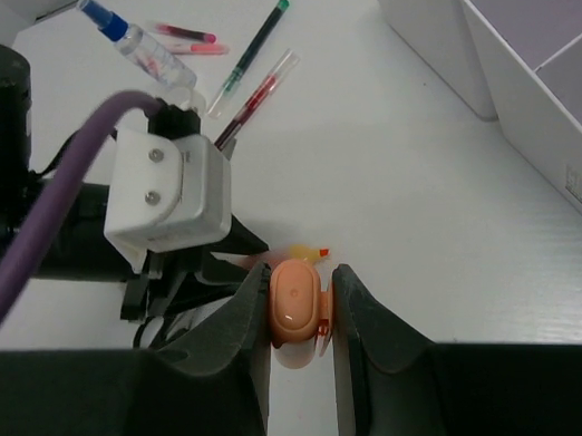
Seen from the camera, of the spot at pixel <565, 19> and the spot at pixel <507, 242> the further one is the spot at pixel <507, 242>.
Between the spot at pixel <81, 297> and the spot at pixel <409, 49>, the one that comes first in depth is the spot at pixel <409, 49>.
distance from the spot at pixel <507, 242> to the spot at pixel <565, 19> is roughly 5 in
